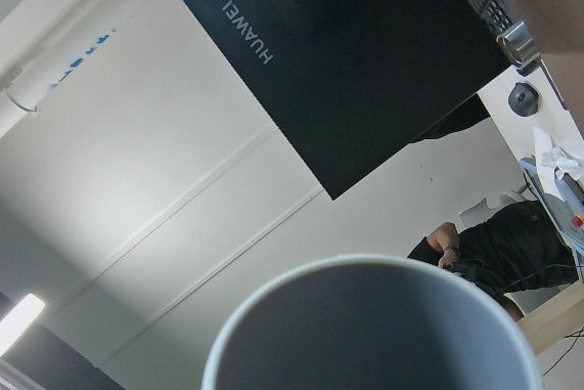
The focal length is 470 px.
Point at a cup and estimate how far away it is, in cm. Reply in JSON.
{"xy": [366, 373], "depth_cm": 15.5}
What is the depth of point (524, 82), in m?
1.00
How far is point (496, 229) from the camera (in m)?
1.94
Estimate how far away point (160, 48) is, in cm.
244.0
